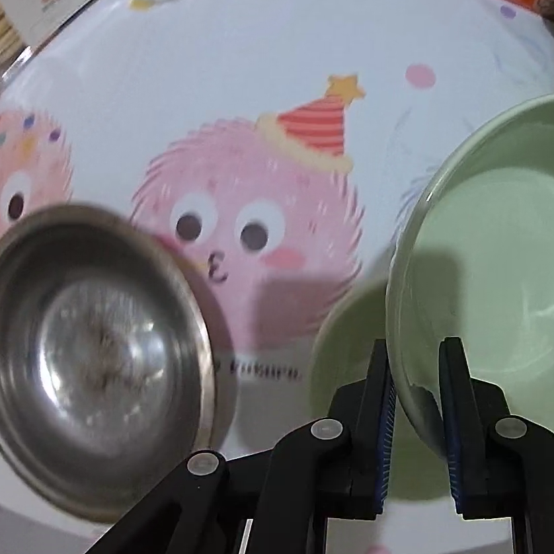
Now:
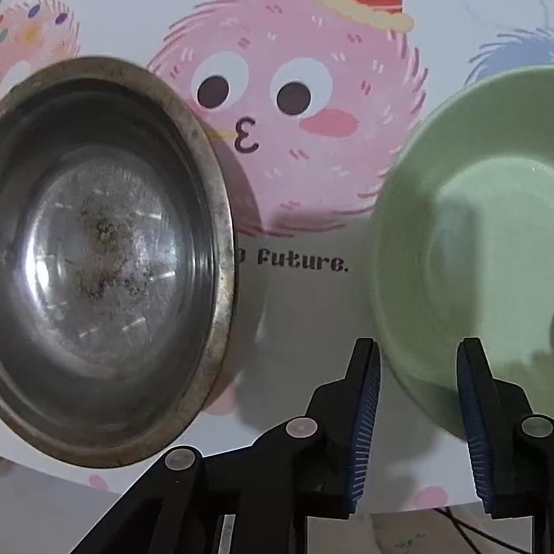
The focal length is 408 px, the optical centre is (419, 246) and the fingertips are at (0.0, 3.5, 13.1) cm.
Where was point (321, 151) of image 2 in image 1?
[277, 282]
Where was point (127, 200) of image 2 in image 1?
[123, 314]
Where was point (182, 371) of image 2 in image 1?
[174, 452]
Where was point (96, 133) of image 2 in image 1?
[93, 258]
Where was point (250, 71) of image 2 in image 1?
[218, 211]
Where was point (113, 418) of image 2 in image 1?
[120, 487]
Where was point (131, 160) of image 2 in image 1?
[123, 280]
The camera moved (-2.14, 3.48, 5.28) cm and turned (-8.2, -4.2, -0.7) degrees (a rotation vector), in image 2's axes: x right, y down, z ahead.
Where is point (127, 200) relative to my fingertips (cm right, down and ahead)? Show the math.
In image 1: (123, 314)
Lens distortion: too large to triangulate
Estimated depth: about 17.1 cm
Right of the camera: about -15.1 cm
Down from the camera: about -2.4 cm
From the fingertips = (right, down, depth) - fingertips = (-15.1, -2.4, 17.1) - (0.0, 3.5, 13.1) = (-15.1, -5.9, 4.0) cm
Is that point where the fingertips would close? no
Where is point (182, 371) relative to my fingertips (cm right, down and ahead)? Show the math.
In image 1: (174, 452)
Lens distortion: too large to triangulate
Estimated depth: about 14.7 cm
Right of the camera: about -10.1 cm
Down from the camera: about 5.3 cm
From the fingertips = (right, down, depth) - fingertips = (-10.1, 5.3, 14.7) - (0.0, 3.5, 13.1) = (-10.1, 1.8, 1.6) cm
Is that point where the fingertips would close? no
